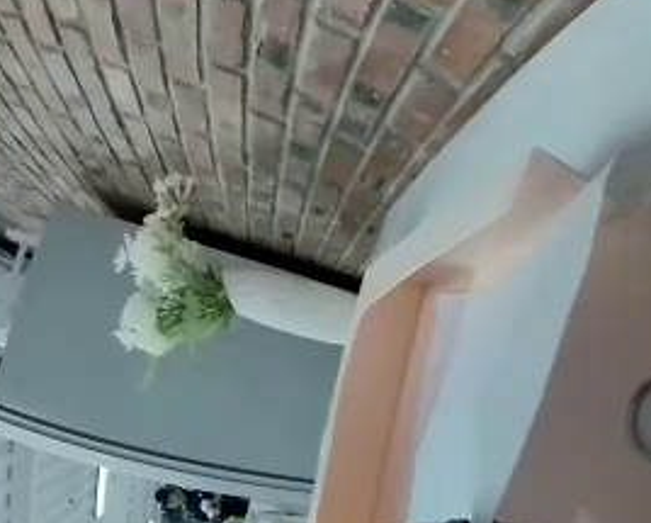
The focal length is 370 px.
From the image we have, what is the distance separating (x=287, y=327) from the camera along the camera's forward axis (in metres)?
0.491

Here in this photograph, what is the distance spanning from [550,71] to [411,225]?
0.851 feet

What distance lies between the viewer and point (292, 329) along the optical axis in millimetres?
492

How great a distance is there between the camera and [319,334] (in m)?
0.493

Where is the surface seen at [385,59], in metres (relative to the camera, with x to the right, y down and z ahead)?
(0.049, -0.214, 0.383)

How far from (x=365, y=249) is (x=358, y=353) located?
62.3cm

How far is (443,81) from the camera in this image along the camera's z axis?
376 millimetres

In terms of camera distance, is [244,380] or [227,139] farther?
[244,380]

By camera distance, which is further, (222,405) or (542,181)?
(222,405)

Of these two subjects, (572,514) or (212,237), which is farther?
(212,237)

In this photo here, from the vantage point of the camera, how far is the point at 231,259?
0.953 meters

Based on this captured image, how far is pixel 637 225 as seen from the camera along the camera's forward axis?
0.114 m

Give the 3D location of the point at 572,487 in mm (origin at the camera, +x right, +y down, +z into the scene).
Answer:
(85, 82, 95)

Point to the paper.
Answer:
[511,344]

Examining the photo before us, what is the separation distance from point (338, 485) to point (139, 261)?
1.110ft

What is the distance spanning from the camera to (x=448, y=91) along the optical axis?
38.4cm

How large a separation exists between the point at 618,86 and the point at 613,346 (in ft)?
0.515

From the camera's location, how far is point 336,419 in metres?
0.253
